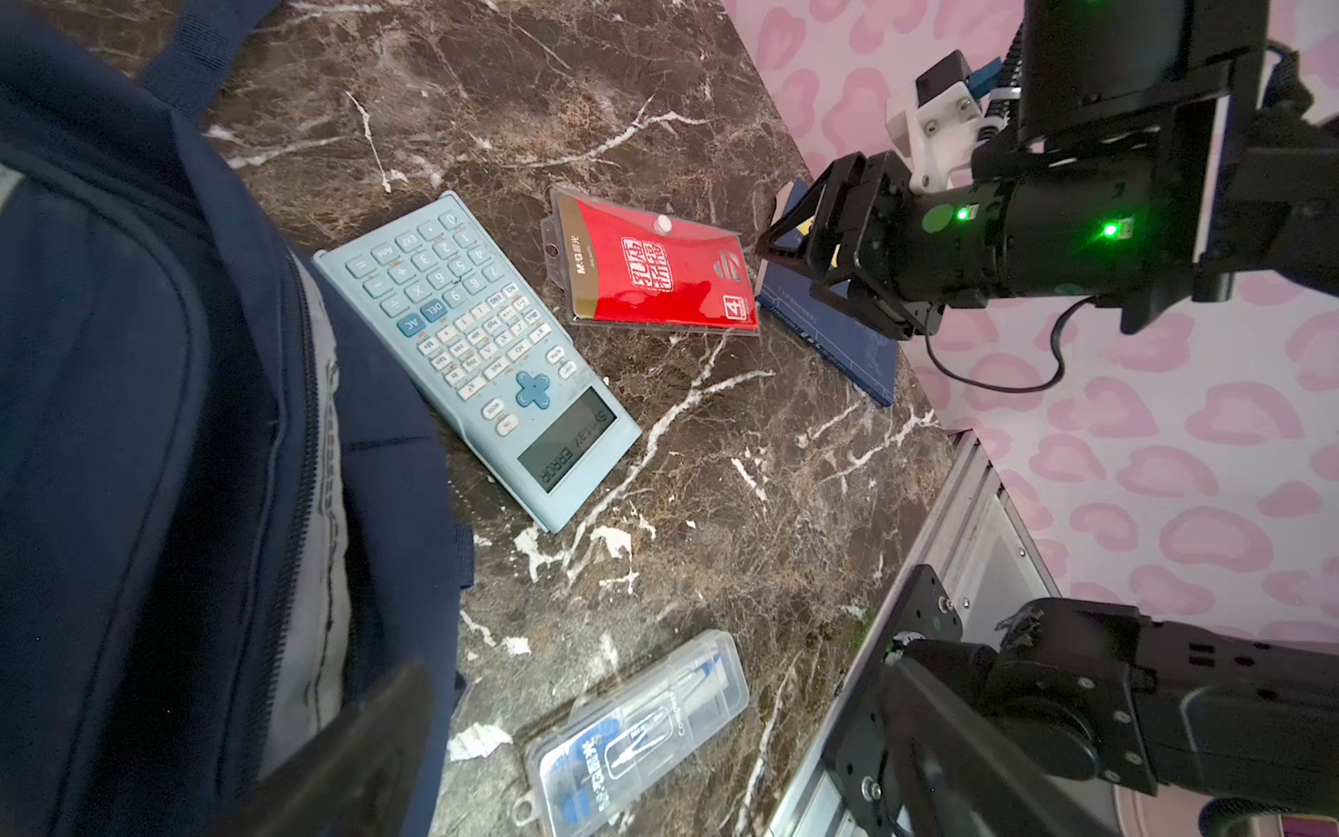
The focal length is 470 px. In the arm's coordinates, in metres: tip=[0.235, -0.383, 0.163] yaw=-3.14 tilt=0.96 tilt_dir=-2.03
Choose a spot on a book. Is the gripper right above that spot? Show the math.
Book: at (858, 350)
Going straight down, the gripper lands at: (464, 643)
Offset right in the picture ~ 0.325 m
Offset up in the picture ~ 0.226 m
Picture right, in the arm's axes = (cos(yaw), sin(yaw)) = (cos(-3.14), sin(-3.14)) = (-1.000, -0.002)
Picture up, in the arm's axes = (-sin(yaw), cos(yaw)) = (0.002, -1.000)
Move = offset right * picture right + offset up * picture up = 0.325 * (-1.000, -0.002) + 0.226 * (0.002, -1.000) = (-0.325, -0.227) m
New position = tip + move = (0.235, -0.383) + (-0.325, -0.227) = (-0.090, -0.610) m
Distance to move = sqrt((-0.325)**2 + (-0.227)**2) = 0.396 m
Lined up (within 0.02 m)? 0.396 >= 0.02, so no
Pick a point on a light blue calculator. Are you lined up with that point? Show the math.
Light blue calculator: at (429, 280)
Going straight down, the gripper lands at: (464, 643)
Offset right in the picture ~ -0.041 m
Offset up in the picture ~ 0.155 m
Picture right, in the arm's axes = (cos(yaw), sin(yaw)) = (cos(-3.14), sin(-3.14)) = (-1.000, -0.002)
Picture up, in the arm's axes = (-sin(yaw), cos(yaw)) = (0.002, -1.000)
Move = offset right * picture right + offset up * picture up = -0.041 * (-1.000, -0.002) + 0.155 * (0.002, -1.000) = (0.041, -0.155) m
New position = tip + move = (0.235, -0.383) + (0.041, -0.155) = (0.276, -0.538) m
Distance to move = sqrt(0.041**2 + (-0.155)**2) = 0.160 m
Lined up (within 0.02 m)? 0.160 >= 0.02, so no
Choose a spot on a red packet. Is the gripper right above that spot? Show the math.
Red packet: at (644, 268)
Going straight down, the gripper lands at: (464, 643)
Offset right in the picture ~ 0.086 m
Offset up in the picture ~ 0.217 m
Picture right, in the arm's axes = (cos(yaw), sin(yaw)) = (cos(-3.14), sin(-3.14)) = (-1.000, -0.002)
Picture up, in the arm's axes = (-sin(yaw), cos(yaw)) = (0.002, -1.000)
Move = offset right * picture right + offset up * picture up = 0.086 * (-1.000, -0.002) + 0.217 * (0.002, -1.000) = (-0.086, -0.217) m
New position = tip + move = (0.235, -0.383) + (-0.086, -0.217) = (0.149, -0.600) m
Distance to move = sqrt((-0.086)**2 + (-0.217)**2) = 0.233 m
Lined up (within 0.02 m)? 0.233 >= 0.02, so no
